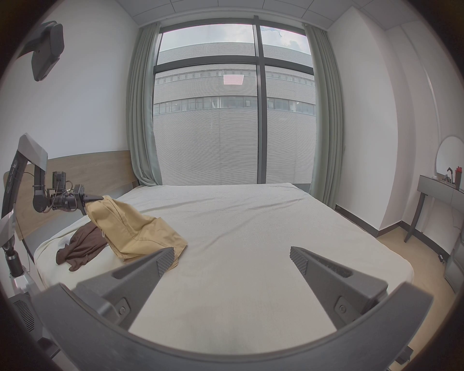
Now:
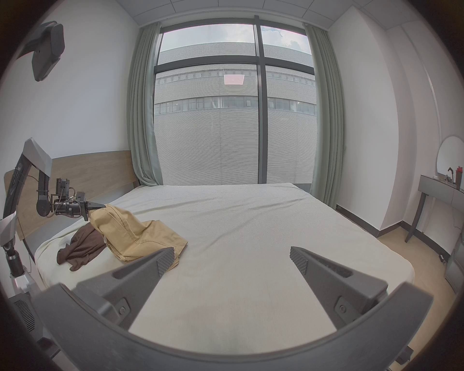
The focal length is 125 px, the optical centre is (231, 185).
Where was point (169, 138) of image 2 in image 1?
[168, 138]
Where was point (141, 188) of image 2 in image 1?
[140, 188]
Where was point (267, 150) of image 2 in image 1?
[267, 150]
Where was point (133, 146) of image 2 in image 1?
[132, 146]
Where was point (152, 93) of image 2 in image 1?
[152, 93]
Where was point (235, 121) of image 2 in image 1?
[235, 121]
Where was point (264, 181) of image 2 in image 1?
[264, 181]
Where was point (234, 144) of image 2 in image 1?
[234, 144]
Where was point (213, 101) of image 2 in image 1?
[213, 101]
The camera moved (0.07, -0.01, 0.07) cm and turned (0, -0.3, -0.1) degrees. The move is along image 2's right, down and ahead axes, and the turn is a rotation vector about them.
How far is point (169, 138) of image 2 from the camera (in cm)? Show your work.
Same point in image 1: (168, 138)
Lens distortion: too large to triangulate
Estimated depth ~ 143.0 cm
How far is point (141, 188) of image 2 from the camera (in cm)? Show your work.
Same point in image 1: (140, 188)
Lens distortion: too large to triangulate
Estimated depth ~ 132.8 cm
